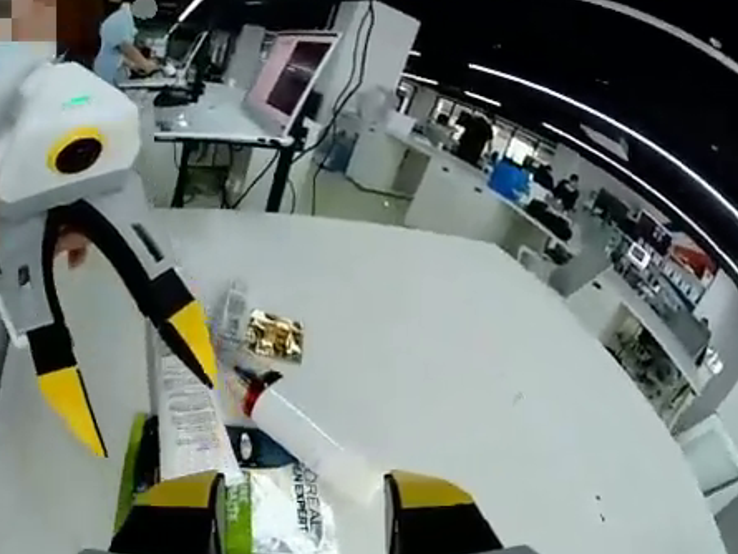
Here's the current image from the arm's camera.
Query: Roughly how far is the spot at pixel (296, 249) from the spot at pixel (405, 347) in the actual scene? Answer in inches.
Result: 9.3 in.
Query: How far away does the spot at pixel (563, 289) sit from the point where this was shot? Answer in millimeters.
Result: 1745 mm.
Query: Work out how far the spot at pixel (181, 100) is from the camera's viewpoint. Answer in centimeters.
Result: 69.9 cm.
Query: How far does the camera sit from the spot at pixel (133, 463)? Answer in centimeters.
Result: 18.3 cm.
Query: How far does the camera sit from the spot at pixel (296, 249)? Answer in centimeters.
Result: 55.2 cm.
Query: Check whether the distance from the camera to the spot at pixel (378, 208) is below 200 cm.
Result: No.
